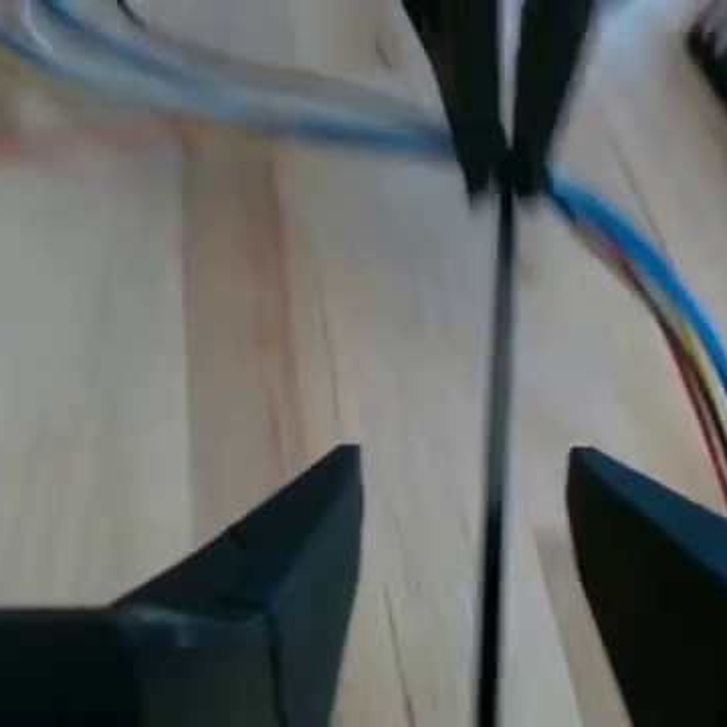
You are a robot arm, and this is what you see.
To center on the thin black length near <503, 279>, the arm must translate right.
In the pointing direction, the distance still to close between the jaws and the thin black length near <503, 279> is 0.120 metres.
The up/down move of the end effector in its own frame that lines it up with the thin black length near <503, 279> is 0.005 metres up.
